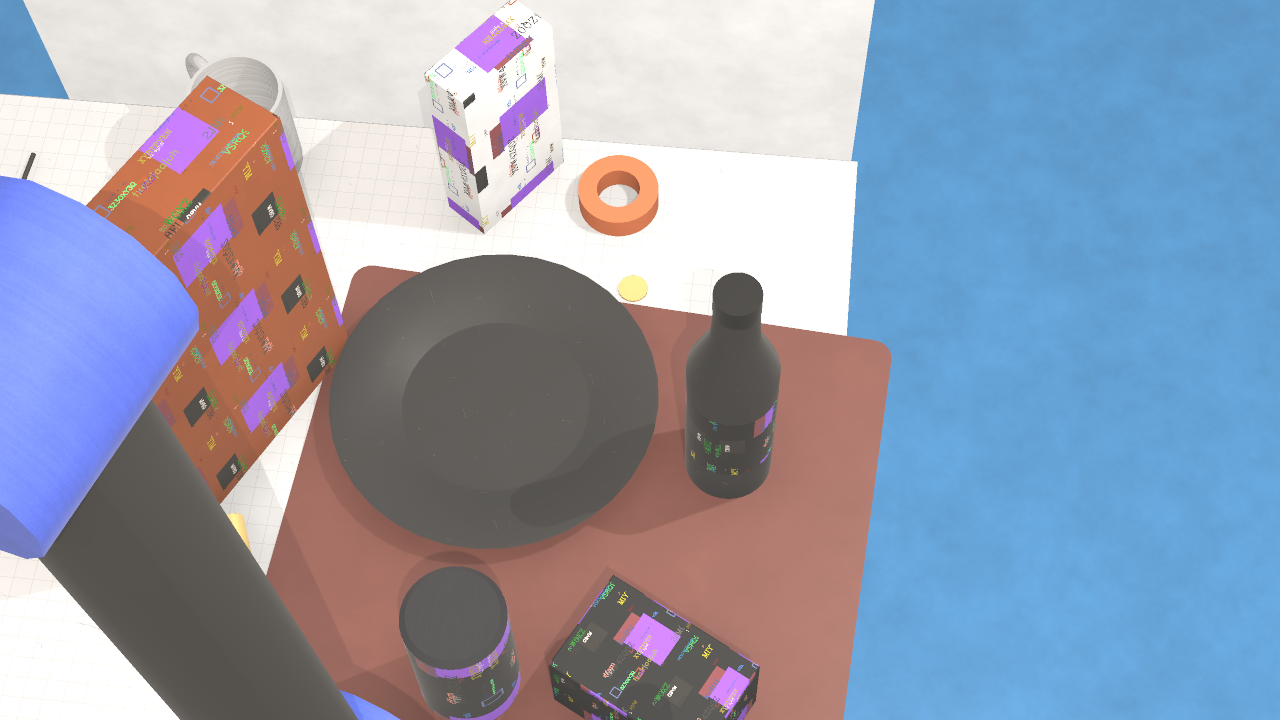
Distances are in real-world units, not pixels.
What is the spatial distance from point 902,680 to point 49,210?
1521mm

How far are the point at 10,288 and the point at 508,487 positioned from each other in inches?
27.80

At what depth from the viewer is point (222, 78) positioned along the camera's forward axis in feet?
4.66

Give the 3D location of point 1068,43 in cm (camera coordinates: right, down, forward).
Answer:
(54.2, -40.0, 243.3)

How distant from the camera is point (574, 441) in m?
1.34

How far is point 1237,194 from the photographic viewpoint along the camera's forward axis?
7.624 feet

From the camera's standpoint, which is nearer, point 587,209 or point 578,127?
point 587,209

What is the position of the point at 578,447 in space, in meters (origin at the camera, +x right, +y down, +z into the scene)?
(-0.043, 0.061, 1.341)

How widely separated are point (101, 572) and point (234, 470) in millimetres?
580

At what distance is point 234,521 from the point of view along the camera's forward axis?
1.30m

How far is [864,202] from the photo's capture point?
232.6 centimetres

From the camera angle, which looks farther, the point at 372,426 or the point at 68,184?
the point at 68,184

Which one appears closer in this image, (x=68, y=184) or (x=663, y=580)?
(x=663, y=580)

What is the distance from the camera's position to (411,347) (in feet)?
4.52

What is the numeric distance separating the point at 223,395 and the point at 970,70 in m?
1.41

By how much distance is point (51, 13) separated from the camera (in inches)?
69.66

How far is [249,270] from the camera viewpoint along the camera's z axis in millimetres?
1197

